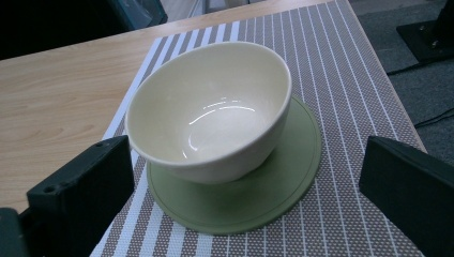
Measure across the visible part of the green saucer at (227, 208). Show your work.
Real size ~ 13.6 cm
Edge pixels: (165, 212), (320, 143)
Apparent size = sqrt((320 - 165)**2 + (212 - 143)**2) = 170 px
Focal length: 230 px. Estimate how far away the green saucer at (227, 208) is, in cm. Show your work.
Depth = focal length * real size / apparent size = 230 * 13.6 / 170 = 18.4 cm
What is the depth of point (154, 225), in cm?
18.7
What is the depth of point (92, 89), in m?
0.351
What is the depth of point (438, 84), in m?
0.977
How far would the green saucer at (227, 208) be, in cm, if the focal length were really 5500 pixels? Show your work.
Depth = focal length * real size / apparent size = 5500 * 13.6 / 170 = 440.0 cm
